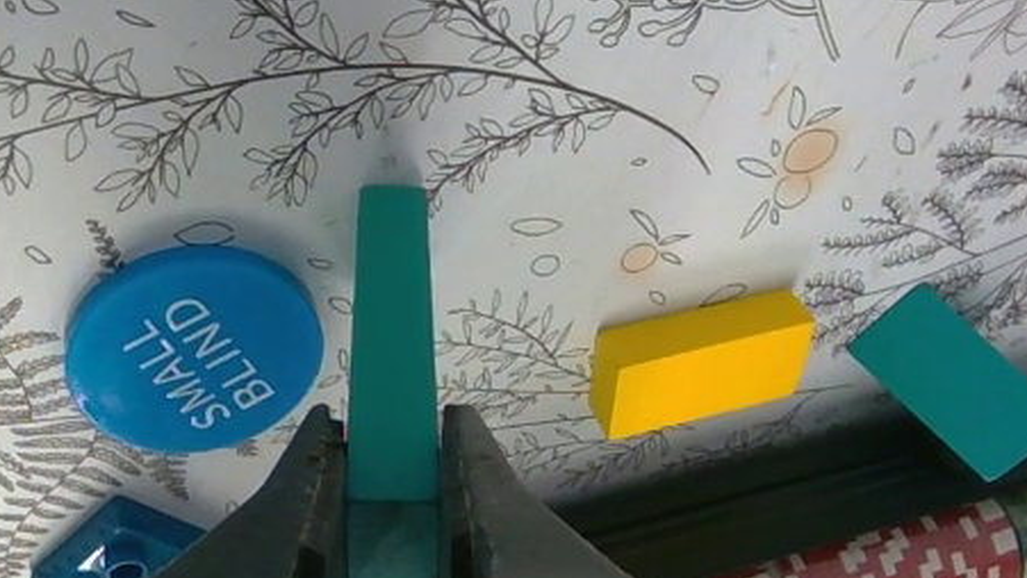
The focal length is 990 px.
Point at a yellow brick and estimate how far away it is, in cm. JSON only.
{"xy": [688, 365], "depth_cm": 22.4}
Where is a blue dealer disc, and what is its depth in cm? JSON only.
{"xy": [199, 328], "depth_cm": 18.7}
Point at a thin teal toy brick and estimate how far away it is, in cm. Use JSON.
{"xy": [948, 376], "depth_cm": 25.0}
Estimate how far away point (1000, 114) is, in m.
0.22
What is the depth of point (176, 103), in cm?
16.4
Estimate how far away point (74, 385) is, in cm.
19.0
